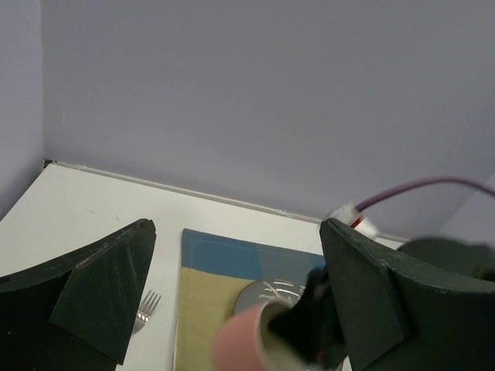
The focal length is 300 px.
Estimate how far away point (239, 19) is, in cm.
59.1
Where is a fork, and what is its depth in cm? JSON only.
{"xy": [150, 301], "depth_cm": 50.1}
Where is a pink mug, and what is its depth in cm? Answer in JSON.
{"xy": [244, 345], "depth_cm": 29.9}
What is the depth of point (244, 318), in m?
0.316
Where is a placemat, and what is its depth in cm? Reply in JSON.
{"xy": [219, 266], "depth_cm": 62.0}
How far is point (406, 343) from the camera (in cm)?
7.1
